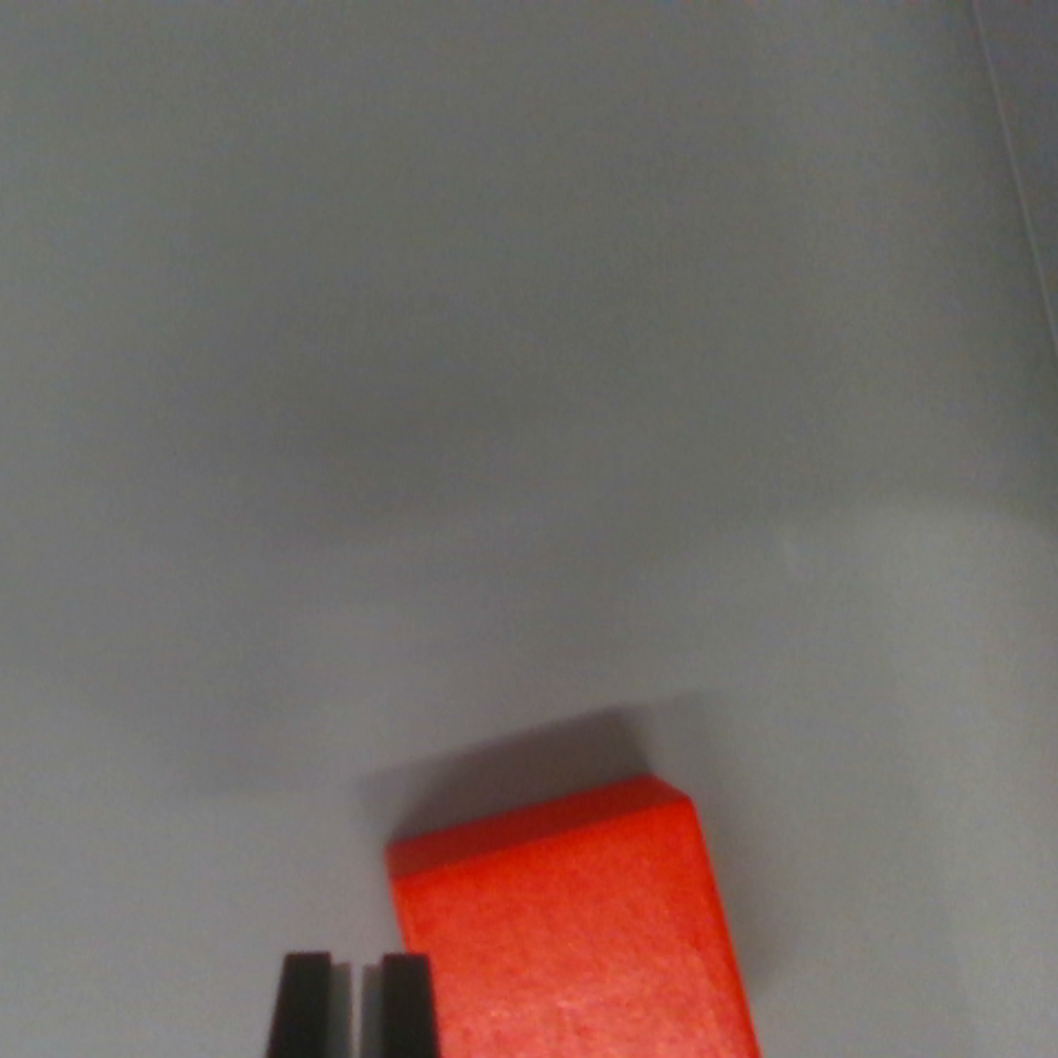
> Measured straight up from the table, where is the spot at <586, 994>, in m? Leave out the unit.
0.021
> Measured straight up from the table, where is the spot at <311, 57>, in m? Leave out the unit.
0.000
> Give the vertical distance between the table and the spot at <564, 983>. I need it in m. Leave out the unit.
0.021
